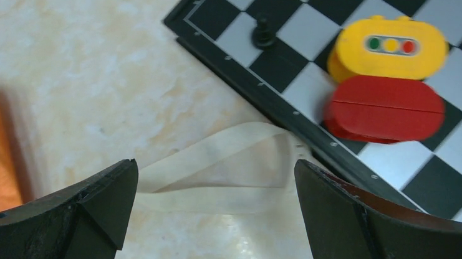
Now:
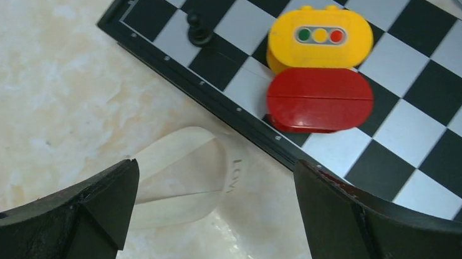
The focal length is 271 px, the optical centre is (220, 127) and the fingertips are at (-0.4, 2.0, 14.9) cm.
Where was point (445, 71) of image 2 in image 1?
out of view
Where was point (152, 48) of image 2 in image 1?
[214, 47]
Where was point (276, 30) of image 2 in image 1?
[346, 37]
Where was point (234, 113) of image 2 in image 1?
[290, 116]
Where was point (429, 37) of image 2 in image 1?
out of view
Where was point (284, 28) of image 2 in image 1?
[354, 36]
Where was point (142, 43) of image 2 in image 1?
[204, 42]
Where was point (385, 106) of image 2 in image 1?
[451, 122]
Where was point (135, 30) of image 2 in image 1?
[199, 28]
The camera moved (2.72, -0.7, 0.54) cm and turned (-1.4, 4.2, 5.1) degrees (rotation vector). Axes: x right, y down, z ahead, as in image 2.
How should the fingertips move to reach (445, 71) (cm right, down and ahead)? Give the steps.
Same point in image 1: out of view, so can't triangulate
Estimated depth ≈ 18.9 cm
Right of the camera ≈ 15.9 cm
Down from the camera ≈ -4.0 cm
Offset = (right, down, depth) − fingertips = (15.9, -4.0, 18.9) − (-0.4, 2.0, 14.9) = (16.3, -6.0, 4.0) cm
Is that point where the fingertips would close? no
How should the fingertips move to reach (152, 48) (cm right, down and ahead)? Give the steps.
Same point in image 1: (214, 47)
Lens distortion: small
Corrected for the turn = (214, 47) rotated by (1.4, -4.2, -5.1) degrees = (186, 41)
Parallax in x = 186 − 152 = 34 px
Pixels from centre = 186 − 220 = -34 px
Depth = (focal length × move right − pixels from centre × move ahead) / parallax = (271 × 2.72 − (-34) × 0.54) / 34 = (737.12 − (-18.36)) / 34 = 755.48 / 34 = 22.2 cm
Right of the camera = (x − centre x) × depth / focal length = (152 − 220) × 22.2 / 271 = -5.6 cm
Down from the camera = (y − centre y) × depth / focal length = (48 − 127) × 22.2 / 271 = -6.5 cm
Offset = (right, down, depth) − fingertips = (-5.6, -6.5, 22.2) − (-0.4, 2.0, 14.9) = (-5.2, -8.5, 7.3) cm
Is that point where the fingertips would close? no
